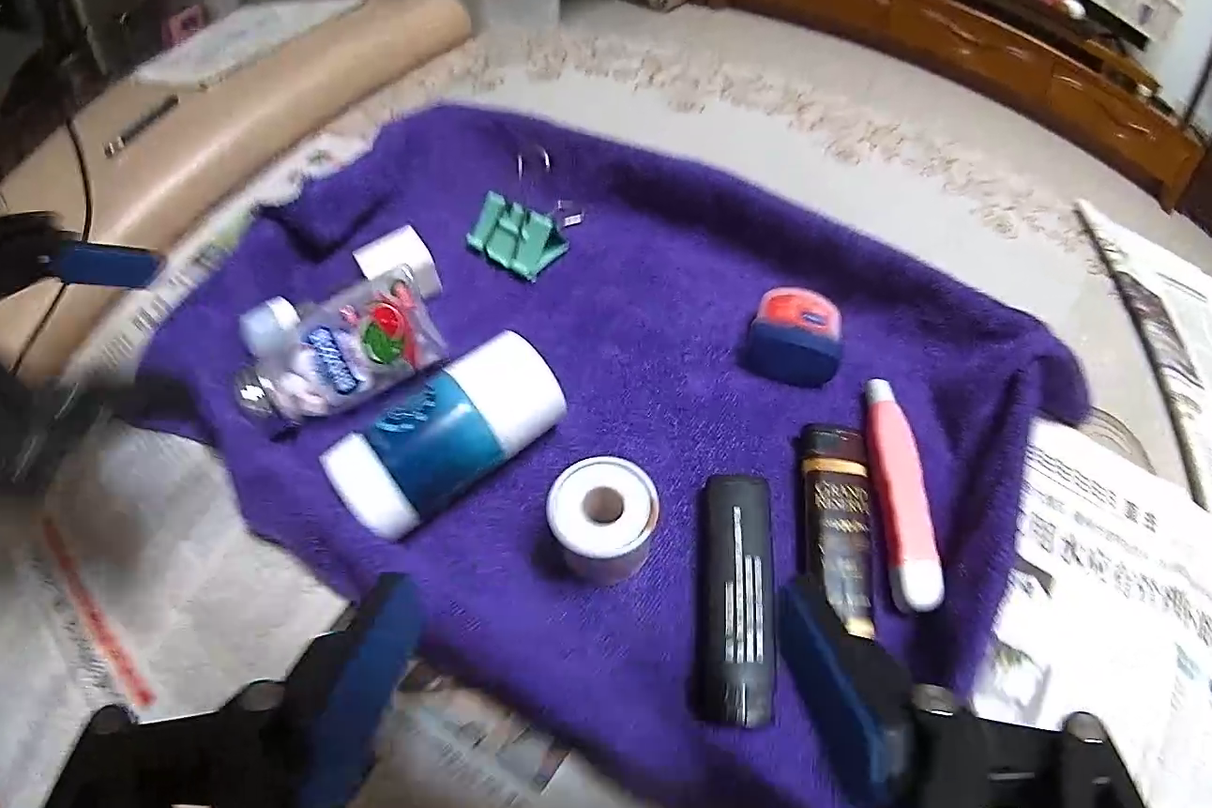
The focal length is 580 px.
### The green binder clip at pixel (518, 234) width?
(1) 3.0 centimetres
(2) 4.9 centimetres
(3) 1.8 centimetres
(1) 3.0 centimetres

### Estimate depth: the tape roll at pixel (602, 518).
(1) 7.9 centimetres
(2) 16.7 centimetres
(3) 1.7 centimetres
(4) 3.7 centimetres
(2) 16.7 centimetres

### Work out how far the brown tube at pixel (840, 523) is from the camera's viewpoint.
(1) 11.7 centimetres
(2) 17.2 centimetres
(2) 17.2 centimetres

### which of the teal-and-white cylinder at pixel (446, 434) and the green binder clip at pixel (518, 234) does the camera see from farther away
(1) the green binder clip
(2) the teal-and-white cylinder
(1) the green binder clip

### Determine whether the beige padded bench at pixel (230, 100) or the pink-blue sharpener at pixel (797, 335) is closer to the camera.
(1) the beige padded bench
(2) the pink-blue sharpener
(2) the pink-blue sharpener

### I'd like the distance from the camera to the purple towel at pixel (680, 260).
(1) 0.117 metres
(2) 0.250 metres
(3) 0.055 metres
(2) 0.250 metres

